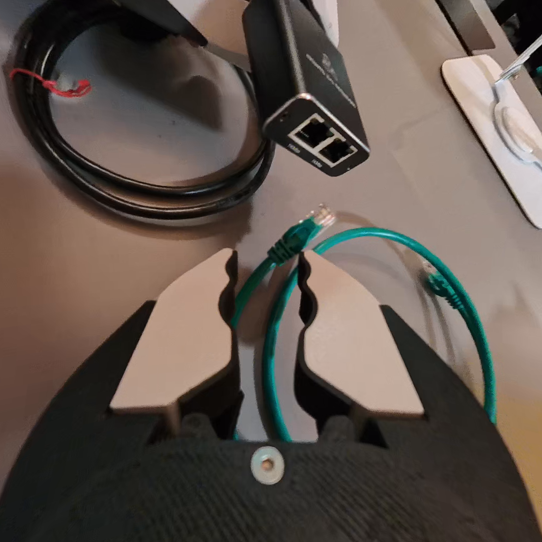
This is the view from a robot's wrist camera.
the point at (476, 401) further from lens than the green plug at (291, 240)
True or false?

false

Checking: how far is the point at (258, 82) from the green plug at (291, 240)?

66 mm

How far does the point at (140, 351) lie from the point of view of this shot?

76 mm

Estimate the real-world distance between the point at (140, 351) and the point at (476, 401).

84 mm

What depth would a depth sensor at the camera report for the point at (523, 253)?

298 mm

